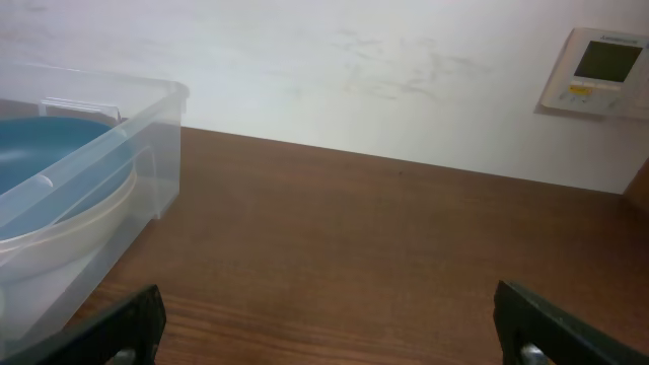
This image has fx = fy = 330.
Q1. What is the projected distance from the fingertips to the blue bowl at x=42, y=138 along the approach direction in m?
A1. ~0.285 metres

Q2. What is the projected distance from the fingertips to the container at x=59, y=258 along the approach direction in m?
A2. ~0.127 metres

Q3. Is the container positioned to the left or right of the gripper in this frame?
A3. Left

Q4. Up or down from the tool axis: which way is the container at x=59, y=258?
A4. Down

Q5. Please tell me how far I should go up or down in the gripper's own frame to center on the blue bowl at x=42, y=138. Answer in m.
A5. Down by 0.039 metres

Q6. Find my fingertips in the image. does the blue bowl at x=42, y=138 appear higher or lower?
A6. Higher

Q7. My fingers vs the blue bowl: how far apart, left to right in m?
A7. Left by 0.322 metres

